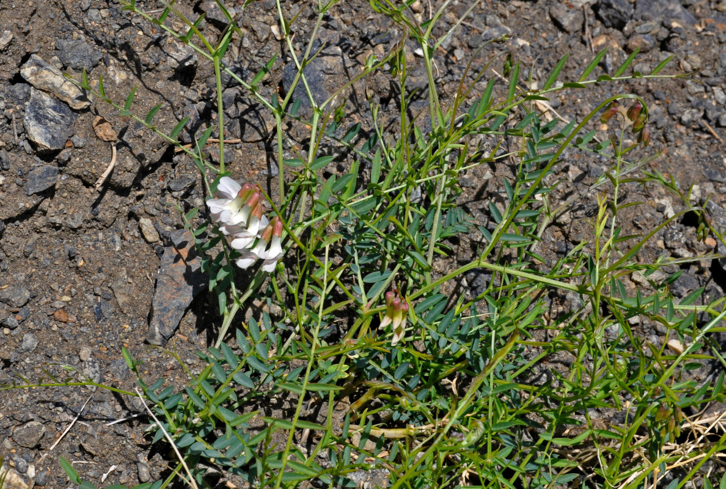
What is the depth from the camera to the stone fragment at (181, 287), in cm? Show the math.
Opposite edges: (188, 230), (159, 345)
Real size across the view ≈ 4.4 cm
Size in the image = √((188 - 159)² + (345 - 230)²) = 119 px
Focal length ≈ 2280 px
Distance = focal length · real size / size in the image = 2280 · 4.4 / 119 = 84.3 cm
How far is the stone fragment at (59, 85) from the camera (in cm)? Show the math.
Opposite edges: (24, 63), (87, 106)
Real size across the view ≈ 2.8 cm
Size in the image = √((87 - 24)² + (106 - 63)²) = 76 px
Distance = focal length · real size / size in the image = 2280 · 2.8 / 76 = 84.0 cm
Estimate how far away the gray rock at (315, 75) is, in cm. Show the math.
Opposite edges: (283, 87), (343, 65)
Real size across the view ≈ 2.5 cm
Size in the image = √((343 - 283)² + (87 - 65)²) = 64 px
Distance = focal length · real size / size in the image = 2280 · 2.5 / 64 = 89.1 cm
